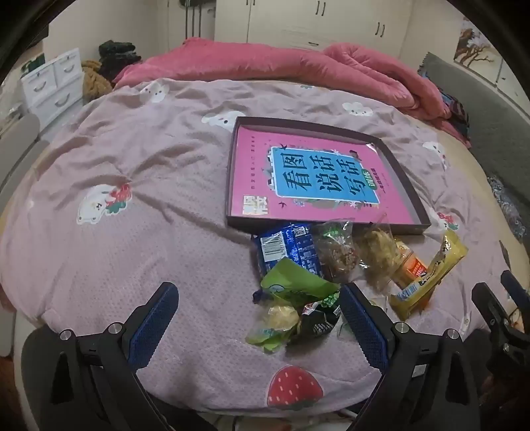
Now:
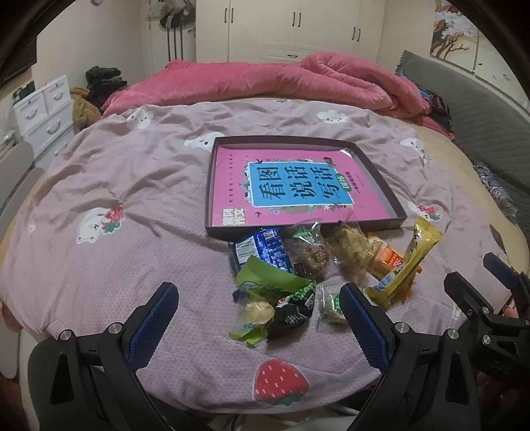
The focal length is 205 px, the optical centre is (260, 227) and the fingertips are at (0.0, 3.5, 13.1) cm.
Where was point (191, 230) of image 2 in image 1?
[208, 218]
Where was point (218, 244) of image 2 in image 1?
[238, 236]
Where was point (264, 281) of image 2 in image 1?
[293, 285]
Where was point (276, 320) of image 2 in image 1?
[302, 329]
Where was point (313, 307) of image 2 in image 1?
[339, 315]
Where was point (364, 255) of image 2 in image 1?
[393, 262]
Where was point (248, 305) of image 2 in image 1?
[271, 309]
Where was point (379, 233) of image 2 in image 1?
[402, 237]
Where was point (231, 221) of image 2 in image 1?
[253, 210]
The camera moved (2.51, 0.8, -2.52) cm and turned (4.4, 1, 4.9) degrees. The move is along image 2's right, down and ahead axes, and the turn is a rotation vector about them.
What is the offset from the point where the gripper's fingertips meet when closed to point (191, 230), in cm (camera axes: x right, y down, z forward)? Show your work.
In image 1: (208, 218)
Lens distortion: too large to triangulate
Depth by eye ≈ 24.1 cm
Right of the camera ≈ -8.5 cm
Down from the camera ≈ 0.4 cm
Offset = (right, down, depth) - fingertips = (-8.5, 0.4, 24.1) - (0.0, 3.5, 13.1) = (-8.5, -3.1, 11.0) cm
Between the fingers? no
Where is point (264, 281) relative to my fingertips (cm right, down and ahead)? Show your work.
In image 1: (293, 285)
Lens distortion: small
With the camera's turn undone = (293, 285) rotated by (-4.4, -1, -4.9) degrees = (296, 299)
Shift in x = 296 - 264 = 32 px
Pixels from centre = 296 - 260 = 36 px
Depth = (focal length × move right - pixels from centre × move ahead) / shift = (205 × 2.51 - 36 × (-2.52)) / 32 = (514.55 - (-90.72)) / 32 = 605.27 / 32 = 18.9 cm
Right of the camera = (x - centre x) × depth / focal length = (264 - 260) × 18.9 / 205 = 0.4 cm
Down from the camera = (y - centre y) × depth / focal length = (281 - 227) × 18.9 / 205 = 5.0 cm
Offset = (right, down, depth) - fingertips = (0.4, 5.0, 18.9) - (0.0, 3.5, 13.1) = (0.4, 1.5, 5.8) cm
Between the fingers? no
